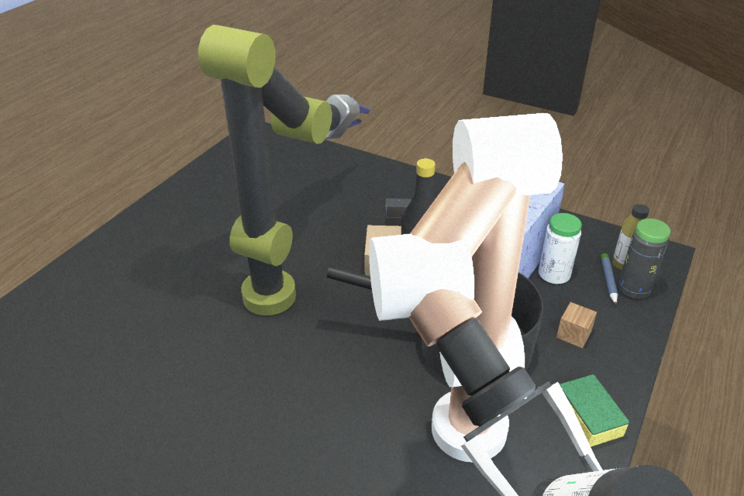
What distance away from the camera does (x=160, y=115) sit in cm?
376.3

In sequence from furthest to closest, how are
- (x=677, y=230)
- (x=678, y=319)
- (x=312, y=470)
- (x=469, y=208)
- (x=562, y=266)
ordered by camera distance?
(x=677, y=230) > (x=678, y=319) > (x=562, y=266) > (x=312, y=470) > (x=469, y=208)

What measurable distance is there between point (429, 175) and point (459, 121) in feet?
1.212

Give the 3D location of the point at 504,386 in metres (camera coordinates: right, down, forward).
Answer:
(0.131, 0.136, 0.672)

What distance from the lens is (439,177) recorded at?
163.1 centimetres

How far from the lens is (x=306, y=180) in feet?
5.319

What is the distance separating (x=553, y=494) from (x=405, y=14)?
4634 millimetres

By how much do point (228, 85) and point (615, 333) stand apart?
79.8 centimetres

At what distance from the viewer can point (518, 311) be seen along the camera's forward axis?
4.047 ft

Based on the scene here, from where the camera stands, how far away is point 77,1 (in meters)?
5.109

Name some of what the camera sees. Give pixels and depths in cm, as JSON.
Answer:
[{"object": "cube", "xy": [576, 325], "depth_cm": 119.0}, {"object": "sponge", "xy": [594, 410], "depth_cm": 106.4}]

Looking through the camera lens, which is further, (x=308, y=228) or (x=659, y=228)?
(x=308, y=228)

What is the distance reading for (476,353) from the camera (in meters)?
0.693

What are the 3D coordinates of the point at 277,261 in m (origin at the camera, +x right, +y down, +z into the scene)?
(-0.168, 0.024, 1.208)

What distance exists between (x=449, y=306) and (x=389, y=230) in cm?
68.9

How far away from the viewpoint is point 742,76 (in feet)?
12.747

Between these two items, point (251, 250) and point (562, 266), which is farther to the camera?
point (562, 266)

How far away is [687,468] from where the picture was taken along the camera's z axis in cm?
206.5
